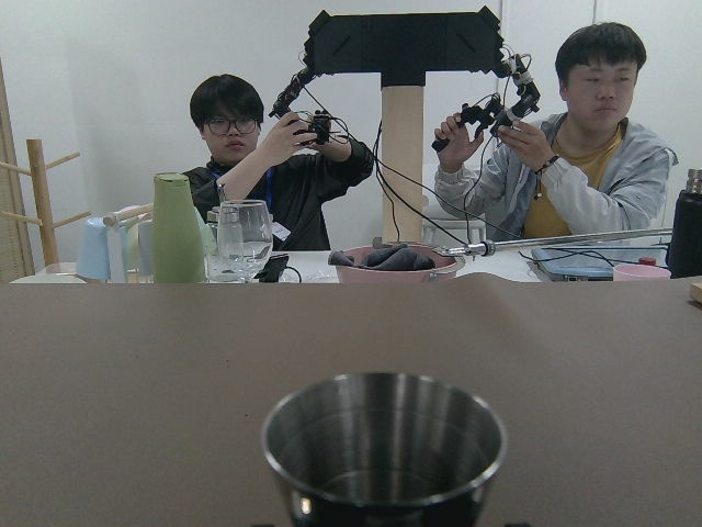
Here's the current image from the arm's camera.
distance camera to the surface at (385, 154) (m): 1.2
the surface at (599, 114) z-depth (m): 1.3
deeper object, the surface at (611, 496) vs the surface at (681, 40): surface at (681, 40)
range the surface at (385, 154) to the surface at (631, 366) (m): 0.9
